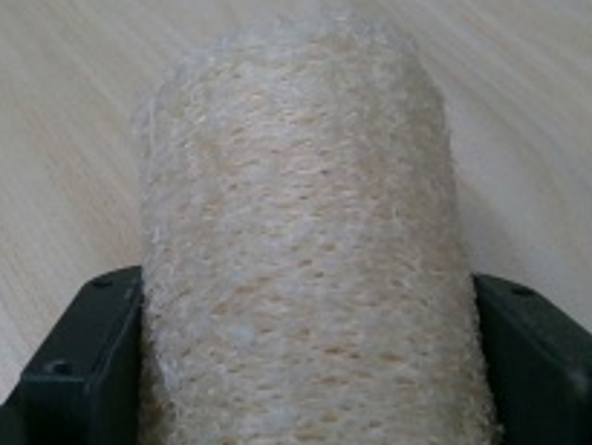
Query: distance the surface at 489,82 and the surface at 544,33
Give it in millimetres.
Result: around 21 mm
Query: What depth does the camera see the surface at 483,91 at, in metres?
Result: around 0.151 m
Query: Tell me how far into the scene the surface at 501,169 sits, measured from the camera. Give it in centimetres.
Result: around 14.1 cm
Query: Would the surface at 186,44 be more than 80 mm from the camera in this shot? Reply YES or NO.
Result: YES
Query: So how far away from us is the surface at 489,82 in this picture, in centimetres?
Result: around 15.2 cm
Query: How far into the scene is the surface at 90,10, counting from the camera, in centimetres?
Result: around 16.1 cm
